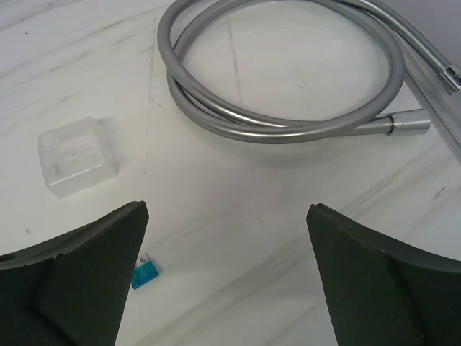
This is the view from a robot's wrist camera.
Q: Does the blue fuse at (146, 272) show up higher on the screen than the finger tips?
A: No.
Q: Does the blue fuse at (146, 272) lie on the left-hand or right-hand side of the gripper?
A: Left.
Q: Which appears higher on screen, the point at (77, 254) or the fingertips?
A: The fingertips.
